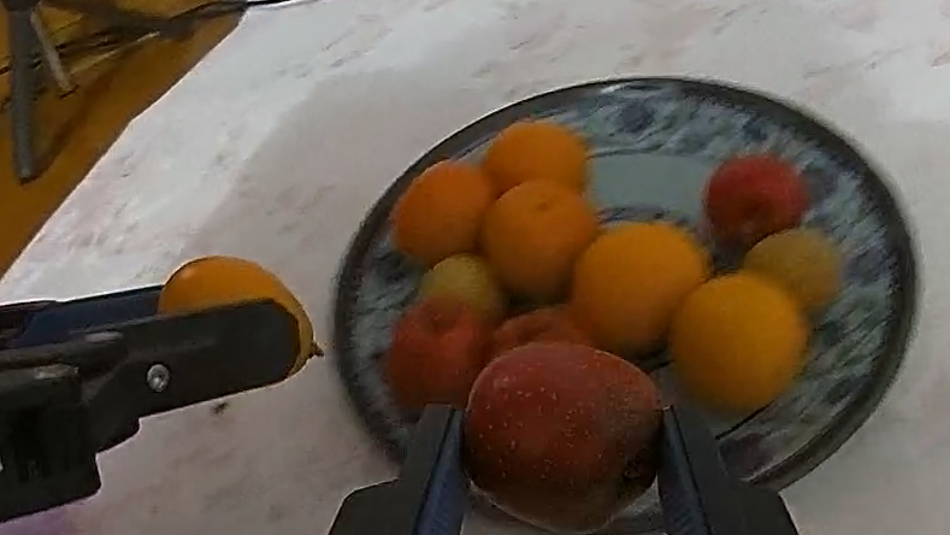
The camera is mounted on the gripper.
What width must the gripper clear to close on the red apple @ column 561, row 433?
approx. 0.03 m

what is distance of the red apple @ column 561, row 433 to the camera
approx. 0.11 m

